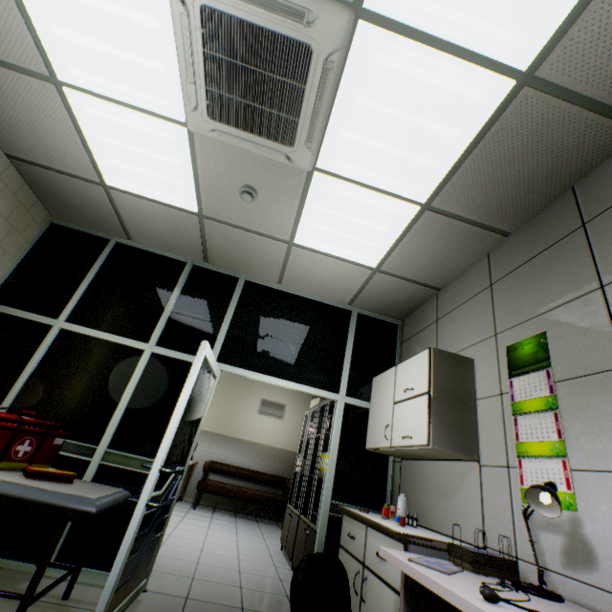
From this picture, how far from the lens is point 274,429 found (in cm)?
838

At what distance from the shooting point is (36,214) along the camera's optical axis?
3664 millimetres

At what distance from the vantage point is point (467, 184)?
2.33 m

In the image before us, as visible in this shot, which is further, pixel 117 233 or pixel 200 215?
pixel 117 233

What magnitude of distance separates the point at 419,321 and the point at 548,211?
1817mm

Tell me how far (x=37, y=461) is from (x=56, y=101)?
2841 mm

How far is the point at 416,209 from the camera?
263cm

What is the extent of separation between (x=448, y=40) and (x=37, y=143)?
3.49m

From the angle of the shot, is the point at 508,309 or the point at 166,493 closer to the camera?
the point at 508,309

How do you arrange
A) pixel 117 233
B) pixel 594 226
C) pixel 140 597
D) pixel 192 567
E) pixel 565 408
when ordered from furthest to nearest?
pixel 117 233 → pixel 192 567 → pixel 140 597 → pixel 594 226 → pixel 565 408

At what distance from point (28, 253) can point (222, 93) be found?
130 inches

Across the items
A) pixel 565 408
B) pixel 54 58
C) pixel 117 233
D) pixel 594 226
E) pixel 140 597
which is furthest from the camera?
pixel 117 233

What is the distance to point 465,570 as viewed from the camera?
1.67 metres

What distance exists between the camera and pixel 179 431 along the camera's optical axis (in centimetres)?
257

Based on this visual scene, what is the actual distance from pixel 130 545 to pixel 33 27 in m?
3.48

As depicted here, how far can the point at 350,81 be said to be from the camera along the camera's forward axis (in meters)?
1.89

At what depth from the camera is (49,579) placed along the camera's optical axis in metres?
2.47

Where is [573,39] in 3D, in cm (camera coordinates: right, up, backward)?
(134, 134, -153)

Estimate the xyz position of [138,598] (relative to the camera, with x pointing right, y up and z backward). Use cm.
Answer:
(-137, -238, -250)

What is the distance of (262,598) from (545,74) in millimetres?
4724

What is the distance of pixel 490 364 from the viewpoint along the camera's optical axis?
246cm

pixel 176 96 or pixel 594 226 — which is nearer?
pixel 594 226

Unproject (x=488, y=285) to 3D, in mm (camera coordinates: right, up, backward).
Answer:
(1642, 185, -2758)
